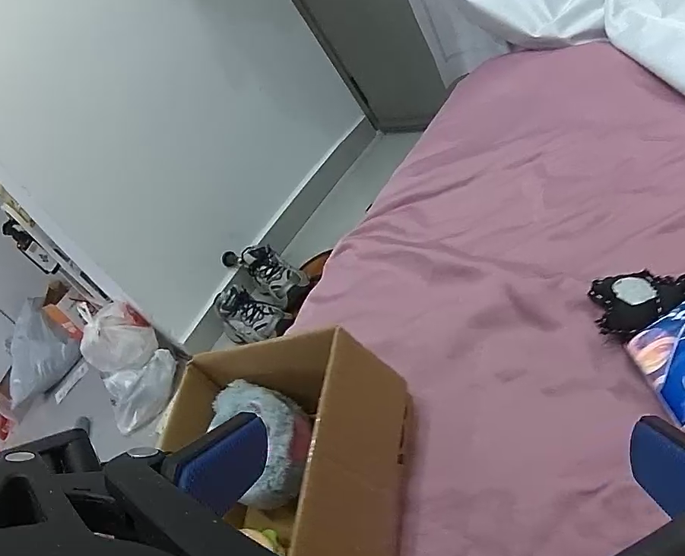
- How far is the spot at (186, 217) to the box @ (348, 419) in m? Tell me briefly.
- Roughly 1.20m.
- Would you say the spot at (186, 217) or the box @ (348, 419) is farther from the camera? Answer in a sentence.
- That's the spot at (186, 217).
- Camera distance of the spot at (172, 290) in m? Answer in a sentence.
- I'd say 1.43m.
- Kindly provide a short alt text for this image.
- A gripper's view of an open cardboard box beside a pink-covered bed in a room.
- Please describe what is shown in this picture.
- The picture shows a bed with a pink sheet beside an open cardboard box holding a fluffy item, with sneakers and plastic bags on the floor along a white wall and black gripper parts with blue pads in the foreground.
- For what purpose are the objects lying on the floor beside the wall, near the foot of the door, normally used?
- Wearing on the feet
